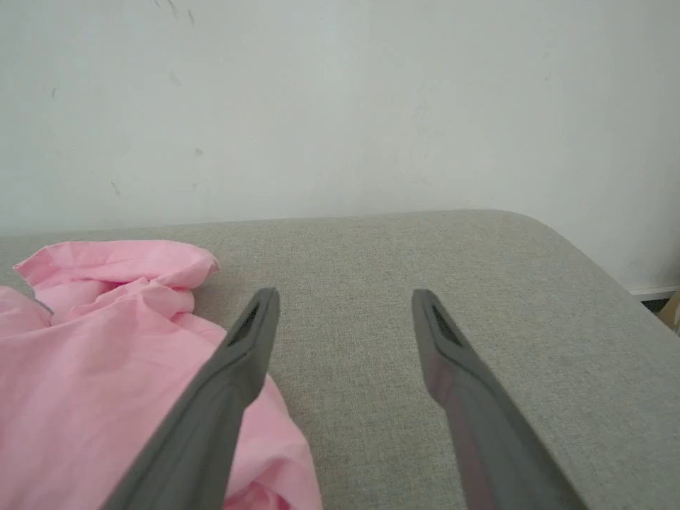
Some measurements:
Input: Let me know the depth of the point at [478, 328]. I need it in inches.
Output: 10.2 in
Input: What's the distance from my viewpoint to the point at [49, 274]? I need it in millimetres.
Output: 270 mm
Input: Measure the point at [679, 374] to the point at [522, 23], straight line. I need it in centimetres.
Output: 40.7 cm
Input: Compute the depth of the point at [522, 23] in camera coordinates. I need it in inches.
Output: 16.2 in
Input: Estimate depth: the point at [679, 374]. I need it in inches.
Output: 9.2 in
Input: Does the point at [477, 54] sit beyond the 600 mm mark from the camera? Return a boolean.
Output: False
